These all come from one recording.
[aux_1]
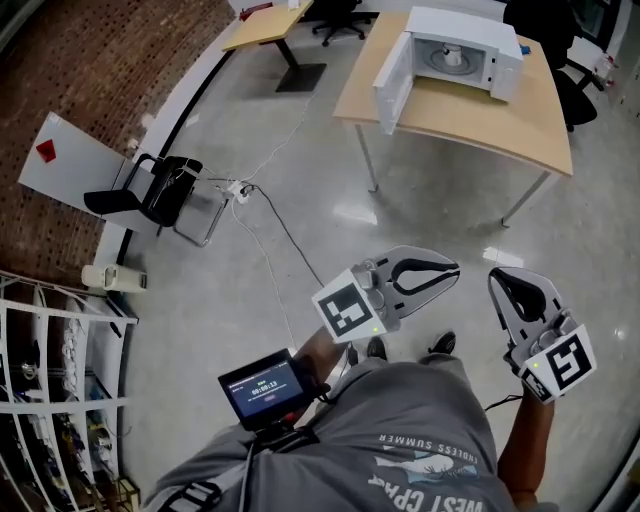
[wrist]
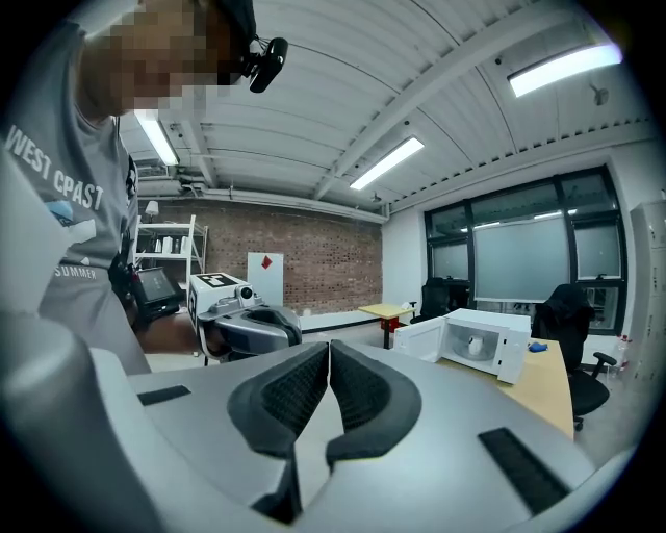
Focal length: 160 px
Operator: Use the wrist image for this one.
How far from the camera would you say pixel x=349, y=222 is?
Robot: 12.1 feet
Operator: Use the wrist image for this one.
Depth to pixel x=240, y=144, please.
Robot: 5.4 feet
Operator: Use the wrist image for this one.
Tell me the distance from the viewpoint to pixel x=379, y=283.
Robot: 13.1 feet
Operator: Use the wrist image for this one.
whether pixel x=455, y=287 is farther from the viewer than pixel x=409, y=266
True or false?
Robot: false
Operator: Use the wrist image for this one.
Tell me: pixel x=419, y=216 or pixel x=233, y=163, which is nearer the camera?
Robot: pixel x=233, y=163
